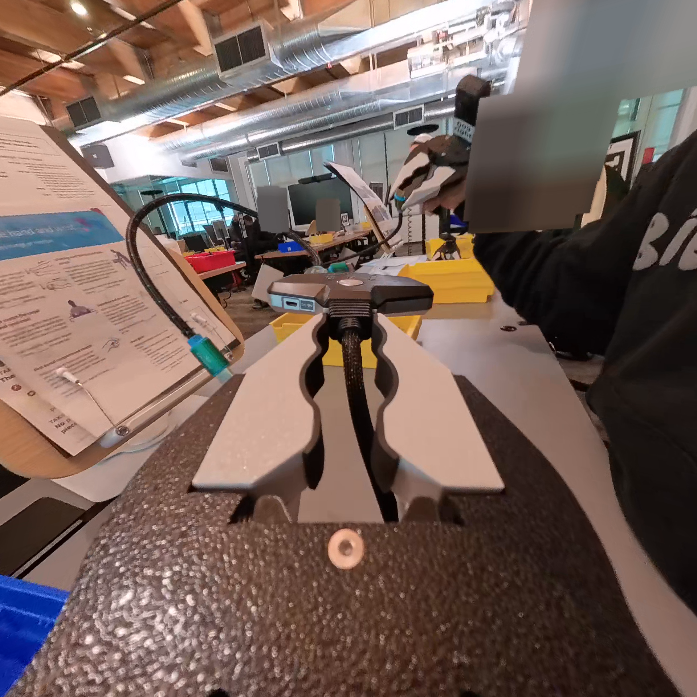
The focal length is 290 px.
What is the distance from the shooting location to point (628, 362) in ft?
1.00

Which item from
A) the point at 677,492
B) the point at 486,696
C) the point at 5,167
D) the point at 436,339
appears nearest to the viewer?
the point at 486,696

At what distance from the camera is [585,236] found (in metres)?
0.44

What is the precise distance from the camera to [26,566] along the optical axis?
313 millimetres

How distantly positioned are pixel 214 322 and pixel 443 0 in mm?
3853

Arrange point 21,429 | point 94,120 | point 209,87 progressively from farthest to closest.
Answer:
point 94,120 → point 209,87 → point 21,429

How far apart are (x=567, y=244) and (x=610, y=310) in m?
0.12

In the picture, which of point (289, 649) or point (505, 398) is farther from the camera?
point (505, 398)

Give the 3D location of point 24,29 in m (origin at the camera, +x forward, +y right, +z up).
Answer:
(3.026, -3.353, 3.304)

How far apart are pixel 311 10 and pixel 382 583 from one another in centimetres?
510.8

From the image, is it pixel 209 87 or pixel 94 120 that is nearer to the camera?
pixel 209 87

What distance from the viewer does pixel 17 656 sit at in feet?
0.76

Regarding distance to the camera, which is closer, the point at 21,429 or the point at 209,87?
the point at 21,429

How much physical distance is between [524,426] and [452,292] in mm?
596

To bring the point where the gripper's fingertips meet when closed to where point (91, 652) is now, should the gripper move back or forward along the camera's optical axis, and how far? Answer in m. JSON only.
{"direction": "back", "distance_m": 0.113}

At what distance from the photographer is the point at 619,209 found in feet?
1.26

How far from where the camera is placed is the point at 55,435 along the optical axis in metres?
0.30

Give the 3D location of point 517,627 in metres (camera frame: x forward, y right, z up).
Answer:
(0.042, 0.024, -0.040)

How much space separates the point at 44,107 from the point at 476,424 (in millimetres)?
7666

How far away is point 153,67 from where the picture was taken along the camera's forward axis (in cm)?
422.7

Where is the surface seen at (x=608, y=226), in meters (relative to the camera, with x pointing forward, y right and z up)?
(0.398, 0.354, 0.166)

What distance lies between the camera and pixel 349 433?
17.13 inches

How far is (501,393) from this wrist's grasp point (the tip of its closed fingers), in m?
0.41

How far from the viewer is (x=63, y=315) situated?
1.139 ft

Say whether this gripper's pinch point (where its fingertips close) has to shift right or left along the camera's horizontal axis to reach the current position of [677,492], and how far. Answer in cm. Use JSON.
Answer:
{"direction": "right", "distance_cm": 25.1}

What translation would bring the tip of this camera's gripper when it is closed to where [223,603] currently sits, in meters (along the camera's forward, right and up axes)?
(-0.109, -0.019, -0.053)

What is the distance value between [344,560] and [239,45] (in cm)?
458.7
